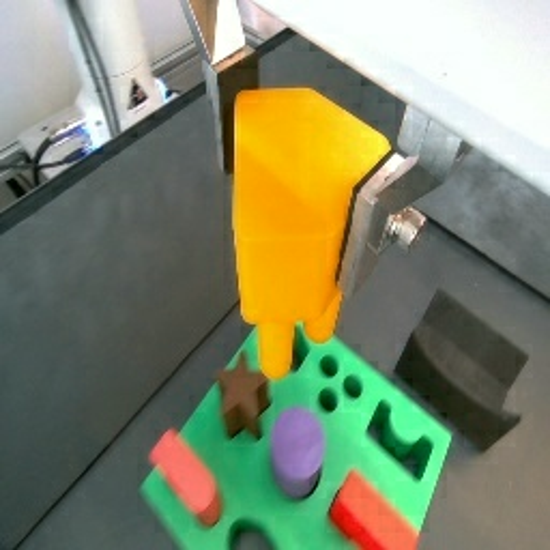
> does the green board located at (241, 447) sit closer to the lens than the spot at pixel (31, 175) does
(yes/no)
yes
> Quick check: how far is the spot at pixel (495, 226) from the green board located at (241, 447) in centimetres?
approximately 45.6 cm
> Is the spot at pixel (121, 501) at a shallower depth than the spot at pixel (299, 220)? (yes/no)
no
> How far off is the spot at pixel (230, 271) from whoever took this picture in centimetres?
approximately 48.3 cm
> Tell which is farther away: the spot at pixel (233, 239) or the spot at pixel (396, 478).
the spot at pixel (233, 239)
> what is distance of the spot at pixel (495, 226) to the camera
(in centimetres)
approximately 51.6 cm
